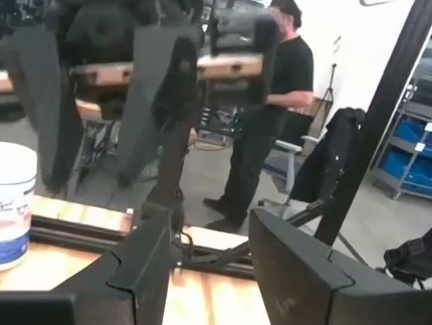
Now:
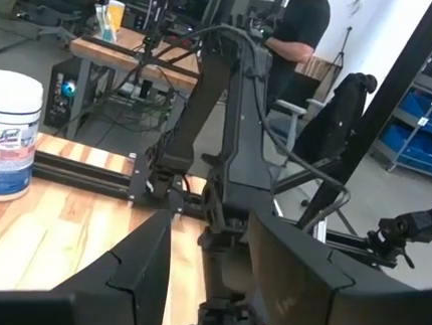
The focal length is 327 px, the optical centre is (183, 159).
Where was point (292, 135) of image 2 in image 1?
[291, 173]
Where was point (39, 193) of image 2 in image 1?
[37, 259]
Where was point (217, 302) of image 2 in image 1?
out of view
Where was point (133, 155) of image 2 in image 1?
[130, 210]
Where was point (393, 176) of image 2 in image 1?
[400, 204]
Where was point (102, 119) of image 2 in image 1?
[102, 174]
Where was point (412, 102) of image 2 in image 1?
[406, 129]
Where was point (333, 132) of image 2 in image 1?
[330, 167]
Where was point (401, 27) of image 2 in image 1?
[383, 60]
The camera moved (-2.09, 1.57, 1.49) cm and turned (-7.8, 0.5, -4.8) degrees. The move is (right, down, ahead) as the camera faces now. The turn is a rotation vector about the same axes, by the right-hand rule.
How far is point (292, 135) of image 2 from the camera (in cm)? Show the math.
In image 1: (291, 173)
Lens distortion: small
Corrected for the turn = (291, 173) rotated by (7.8, -0.5, 4.8) degrees = (288, 137)
Disparity in x = 288 - 292 = -4 px, too small to triangulate
Depth ~ 252.9 cm
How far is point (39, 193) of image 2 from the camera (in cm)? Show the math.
In image 1: (37, 259)
Lens distortion: small
Corrected for the turn = (37, 259) rotated by (7.8, -0.5, 4.8) degrees = (32, 200)
Disparity in x = 32 - 39 = -7 px, too small to triangulate
Depth ~ 64.1 cm
